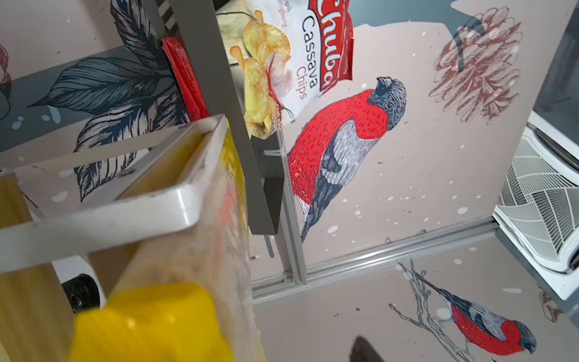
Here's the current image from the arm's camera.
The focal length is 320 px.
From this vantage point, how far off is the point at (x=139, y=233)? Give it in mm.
87 millimeters.

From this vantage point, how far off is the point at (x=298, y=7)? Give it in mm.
353 millimeters.

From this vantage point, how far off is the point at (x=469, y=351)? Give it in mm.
740 millimeters.

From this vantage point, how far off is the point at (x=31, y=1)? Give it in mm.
342 millimeters.

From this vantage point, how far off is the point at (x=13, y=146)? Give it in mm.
445 millimeters.

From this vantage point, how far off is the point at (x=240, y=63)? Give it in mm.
313 millimeters.

